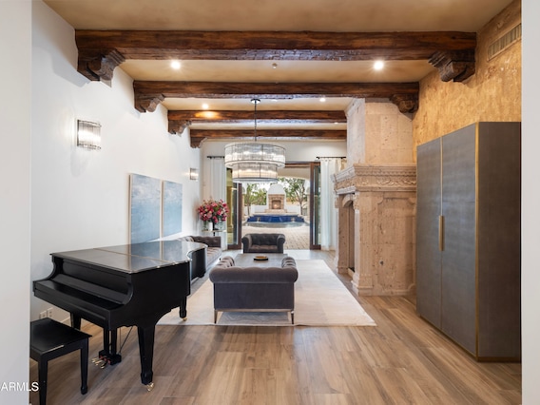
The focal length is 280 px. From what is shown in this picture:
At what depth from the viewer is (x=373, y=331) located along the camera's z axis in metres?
3.32

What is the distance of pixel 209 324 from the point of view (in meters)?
3.52

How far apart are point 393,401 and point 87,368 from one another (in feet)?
8.29

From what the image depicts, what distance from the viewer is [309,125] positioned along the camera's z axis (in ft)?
24.5

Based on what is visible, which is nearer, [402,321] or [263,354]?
[263,354]

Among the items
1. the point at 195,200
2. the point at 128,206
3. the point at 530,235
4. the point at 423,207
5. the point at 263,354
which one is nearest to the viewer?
the point at 530,235

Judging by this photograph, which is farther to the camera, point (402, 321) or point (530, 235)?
point (402, 321)

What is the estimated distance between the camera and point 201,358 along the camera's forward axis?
2758 millimetres

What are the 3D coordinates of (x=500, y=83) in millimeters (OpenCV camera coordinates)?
(2501, -1292, 2980)

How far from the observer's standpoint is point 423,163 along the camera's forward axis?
353cm

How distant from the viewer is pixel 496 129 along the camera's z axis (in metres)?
2.60

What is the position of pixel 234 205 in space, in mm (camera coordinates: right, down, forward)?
(-1152, 111, 9112)

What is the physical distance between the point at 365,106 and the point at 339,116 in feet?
4.42

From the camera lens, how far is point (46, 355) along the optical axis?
1979mm

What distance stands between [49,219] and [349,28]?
388 cm

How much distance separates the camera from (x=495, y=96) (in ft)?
9.98

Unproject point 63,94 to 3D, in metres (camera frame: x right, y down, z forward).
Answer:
(-2.32, -1.21, 3.19)

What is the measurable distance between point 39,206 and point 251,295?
2.44 metres

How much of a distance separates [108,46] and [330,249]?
7241 mm

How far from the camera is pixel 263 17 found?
299cm

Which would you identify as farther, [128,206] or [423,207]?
[128,206]

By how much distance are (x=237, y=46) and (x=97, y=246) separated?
3.08 m

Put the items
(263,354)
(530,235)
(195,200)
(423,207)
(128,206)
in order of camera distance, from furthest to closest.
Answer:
1. (195,200)
2. (128,206)
3. (423,207)
4. (263,354)
5. (530,235)
